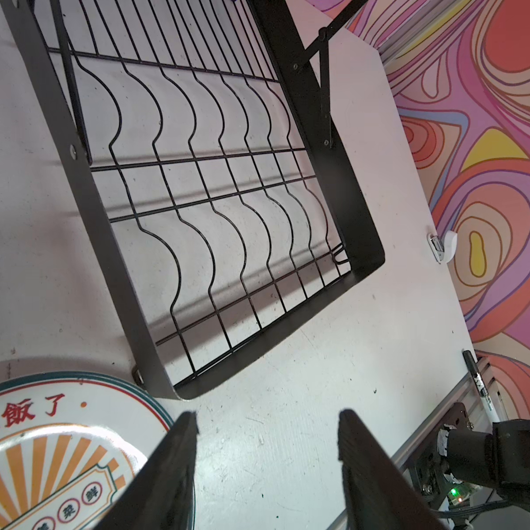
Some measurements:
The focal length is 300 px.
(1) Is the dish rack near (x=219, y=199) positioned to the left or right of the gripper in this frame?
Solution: Left
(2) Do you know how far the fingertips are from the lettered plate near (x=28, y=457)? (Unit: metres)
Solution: 0.168 metres
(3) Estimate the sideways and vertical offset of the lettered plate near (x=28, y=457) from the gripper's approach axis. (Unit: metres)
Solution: 0.138 metres to the left; 0.084 metres down
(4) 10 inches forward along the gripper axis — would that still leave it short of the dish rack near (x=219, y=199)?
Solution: No
